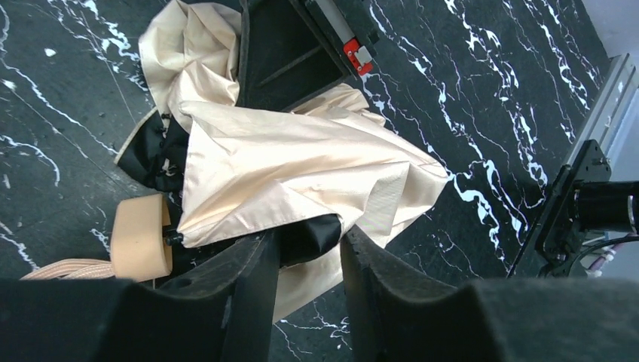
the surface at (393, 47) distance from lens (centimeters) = 29.8
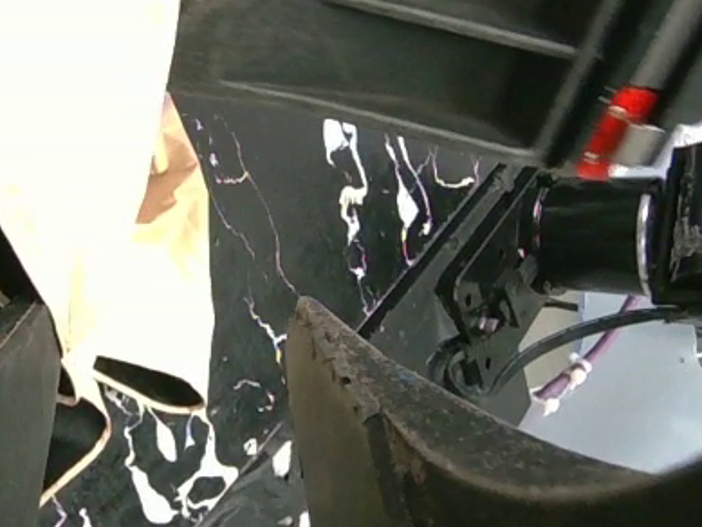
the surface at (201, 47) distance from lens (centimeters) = 14.3
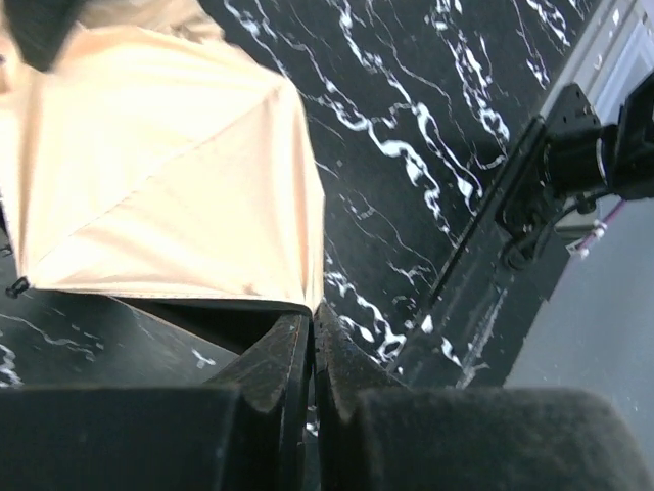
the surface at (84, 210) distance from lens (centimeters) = 19.3
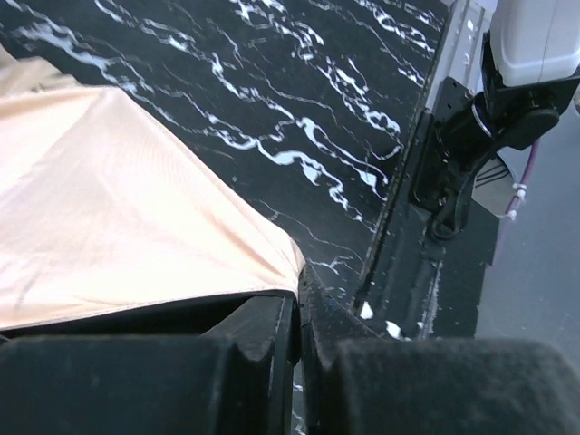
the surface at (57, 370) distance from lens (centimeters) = 3.2
